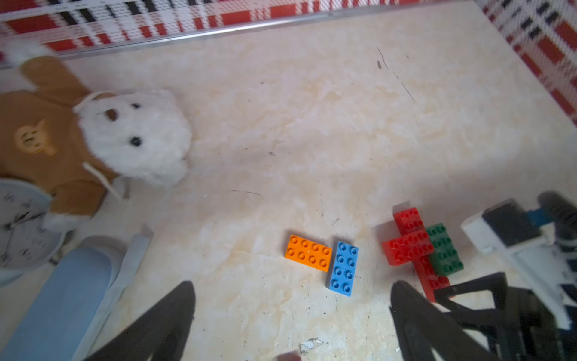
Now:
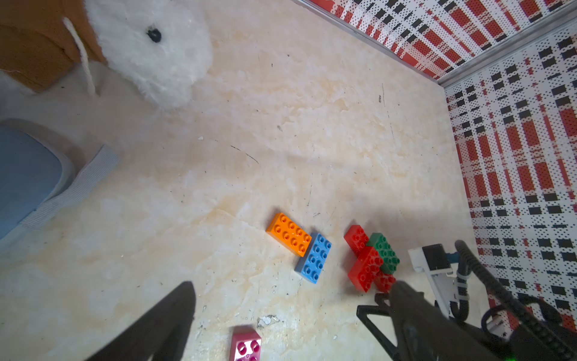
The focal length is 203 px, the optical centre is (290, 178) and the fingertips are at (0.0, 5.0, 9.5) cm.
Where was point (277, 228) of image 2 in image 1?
[290, 252]
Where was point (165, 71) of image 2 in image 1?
[155, 161]
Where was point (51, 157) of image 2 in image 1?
[102, 257]
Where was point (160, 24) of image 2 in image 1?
[135, 132]
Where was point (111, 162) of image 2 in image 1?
[144, 243]
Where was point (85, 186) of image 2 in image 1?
[131, 268]
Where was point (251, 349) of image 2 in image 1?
out of view
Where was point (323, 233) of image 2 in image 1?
[347, 239]
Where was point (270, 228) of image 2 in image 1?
[285, 253]
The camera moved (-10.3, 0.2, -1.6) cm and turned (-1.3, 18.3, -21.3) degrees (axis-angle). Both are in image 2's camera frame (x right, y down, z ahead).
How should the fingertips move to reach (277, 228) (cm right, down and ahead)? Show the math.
Same point in image 1: (290, 252)
Lens distortion: small
With the camera's turn undone = (290, 252) rotated by (1.3, -18.3, 21.3) degrees = (196, 234)
Parallax in x = 196 - 277 = -81 px
Pixels from centre = 196 - 290 = -94 px
Depth = (focal length * move right - pixels from centre * move ahead) / parallax = (203 * (-10.3) - (-94) * (-1.6)) / (-81) = (-2090.9 - 150.4) / (-81) = -2241.3 / (-81) = 27.7 cm
Right of the camera ~ -1.8 cm
Down from the camera ~ 6.4 cm
From the fingertips = (right, down, depth) - fingertips = (-1.8, 6.4, 27.7) - (0.0, 5.0, 9.5) = (-1.8, 1.4, 18.2) cm
Between the fingers? no
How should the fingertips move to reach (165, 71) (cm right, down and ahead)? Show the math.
Same point in image 1: (155, 161)
Lens distortion: small
With the camera's turn undone = (155, 161) rotated by (1.3, -18.3, 21.3) degrees = (56, 71)
Parallax in x = 56 - 165 = -109 px
Pixels from centre = 56 - 290 = -234 px
Depth = (focal length * move right - pixels from centre * move ahead) / parallax = (203 * (-10.3) - (-234) * (-1.6)) / (-109) = (-2090.9 - 374.4) / (-109) = -2465.3 / (-109) = 22.6 cm
Right of the camera ~ -14.0 cm
Down from the camera ~ -11.2 cm
From the fingertips = (right, down, depth) - fingertips = (-14.0, -11.2, 22.6) - (0.0, 5.0, 9.5) = (-14.0, -16.2, 13.1) cm
Between the fingers? no
